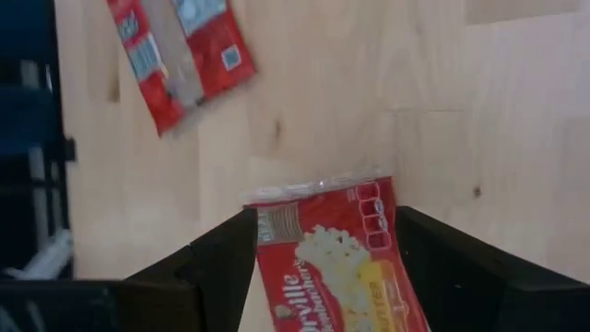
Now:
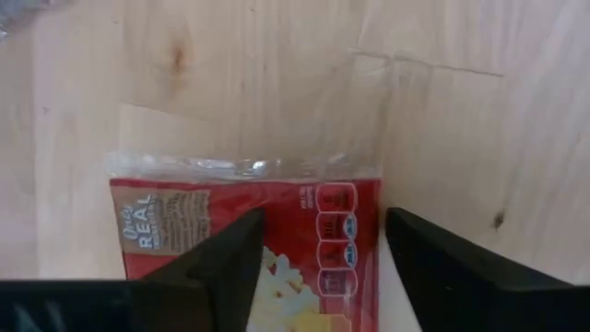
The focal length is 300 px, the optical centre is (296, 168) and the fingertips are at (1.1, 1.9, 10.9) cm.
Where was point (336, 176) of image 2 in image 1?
[365, 180]
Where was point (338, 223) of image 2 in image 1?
[372, 205]
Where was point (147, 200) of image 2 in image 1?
[264, 214]
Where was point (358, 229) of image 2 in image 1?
[384, 207]
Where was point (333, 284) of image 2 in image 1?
[376, 242]
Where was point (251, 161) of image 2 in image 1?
[318, 182]
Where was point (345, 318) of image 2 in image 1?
[389, 262]
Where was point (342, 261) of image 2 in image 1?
[379, 227]
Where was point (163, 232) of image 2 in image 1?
[274, 230]
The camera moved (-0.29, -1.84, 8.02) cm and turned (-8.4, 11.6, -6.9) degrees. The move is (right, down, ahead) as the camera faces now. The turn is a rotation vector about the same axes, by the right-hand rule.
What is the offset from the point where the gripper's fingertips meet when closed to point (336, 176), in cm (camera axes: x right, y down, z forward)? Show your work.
Same point in image 1: (365, 180)
Lens distortion: small
With the camera's turn undone = (365, 180) rotated by (8.4, -11.6, 6.9) degrees = (304, 141)
Shift in y = 141 - 176 = -35 px
Pixels from centre = 141 - 168 = -27 px
Depth = (focal length * move down - pixels from centre * move ahead) / shift = (300 * (-1.84) - (-27) * 8.02) / (-35) = (-552 - (-216.54)) / (-35) = -335.46 / (-35) = 9.6 cm
Right of the camera = (x - centre x) * depth / focal length = (336 - 296) * 9.6 / 300 = 1.3 cm
Down from the camera = (y - centre y) * depth / focal length = (176 - 168) * 9.6 / 300 = 0.3 cm
From the fingertips = (right, down, depth) - fingertips = (1.3, 0.3, 9.6) - (1.1, 1.9, 10.9) = (0.2, -1.6, -1.3) cm
Is that point where the fingertips would close? no
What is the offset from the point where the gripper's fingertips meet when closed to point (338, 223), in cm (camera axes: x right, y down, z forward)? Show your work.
Same point in image 1: (372, 205)
Lens distortion: small
With the camera's turn undone = (372, 205) rotated by (8.4, -11.6, 6.9) degrees = (307, 165)
Shift in y = 165 - 223 = -58 px
Pixels from centre = 165 - 168 = -3 px
Depth = (focal length * move down - pixels from centre * move ahead) / shift = (300 * (-1.84) - (-3) * 8.02) / (-58) = (-552 - (-24.06)) / (-58) = -527.94 / (-58) = 9.1 cm
Right of the camera = (x - centre x) * depth / focal length = (338 - 296) * 9.1 / 300 = 1.3 cm
Down from the camera = (y - centre y) * depth / focal length = (223 - 168) * 9.1 / 300 = 1.7 cm
From the fingertips = (right, down, depth) - fingertips = (1.3, 1.7, 9.1) - (1.1, 1.9, 10.9) = (0.2, -0.2, -1.8) cm
Is that point where the fingertips would close? yes
